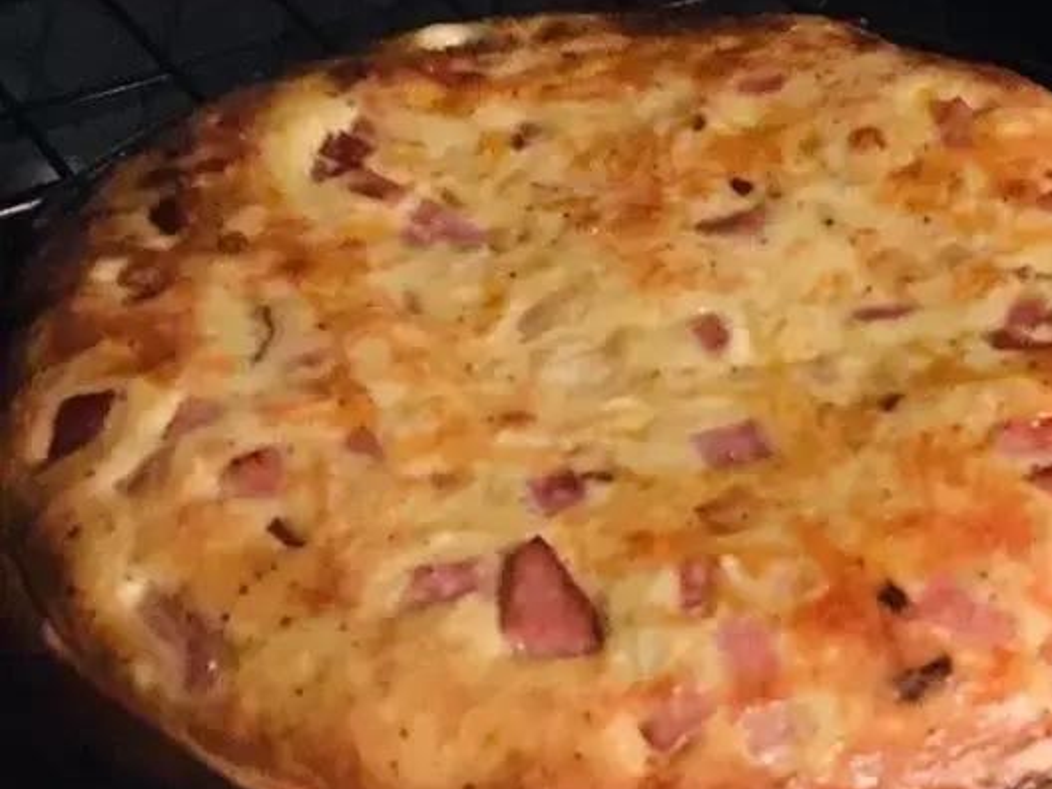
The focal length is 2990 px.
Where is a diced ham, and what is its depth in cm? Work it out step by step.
Location: (544, 604)
Endpoints: (513, 550), (574, 656)
Span in the image = √((574 - 513)² + (656 - 550)²) = 122 px
Real span ≈ 2.1 cm
Depth = focal length · real span / span in the image = 2990 · 2.1 / 122 = 51.5 cm
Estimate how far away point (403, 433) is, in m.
0.55
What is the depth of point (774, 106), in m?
0.64
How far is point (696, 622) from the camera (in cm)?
50.9
